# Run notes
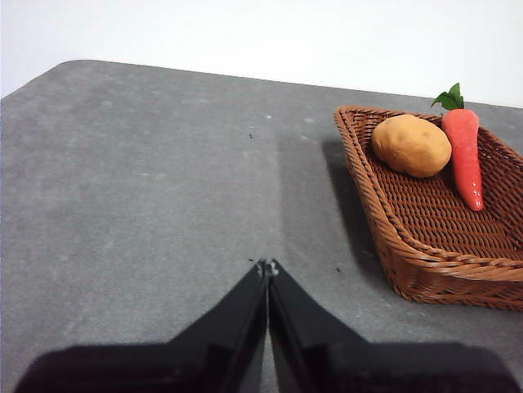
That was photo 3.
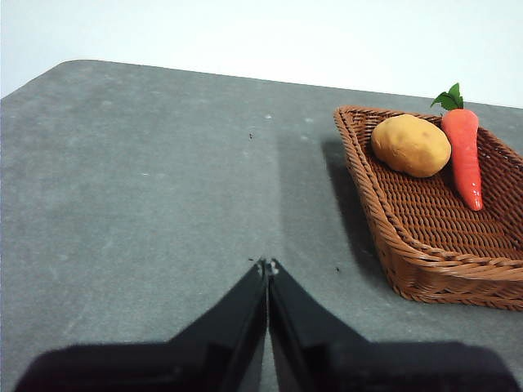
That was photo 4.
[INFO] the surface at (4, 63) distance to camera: 70.8 cm
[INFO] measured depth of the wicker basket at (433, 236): 34.7 cm
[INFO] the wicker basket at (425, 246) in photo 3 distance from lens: 24.1 cm
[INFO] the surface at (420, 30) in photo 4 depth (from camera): 72.1 cm
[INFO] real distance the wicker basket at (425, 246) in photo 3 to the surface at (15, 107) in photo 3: 52.1 cm
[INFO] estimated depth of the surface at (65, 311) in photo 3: 24.5 cm
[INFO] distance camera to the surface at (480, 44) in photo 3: 74.1 cm
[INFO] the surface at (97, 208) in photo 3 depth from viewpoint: 33.6 cm
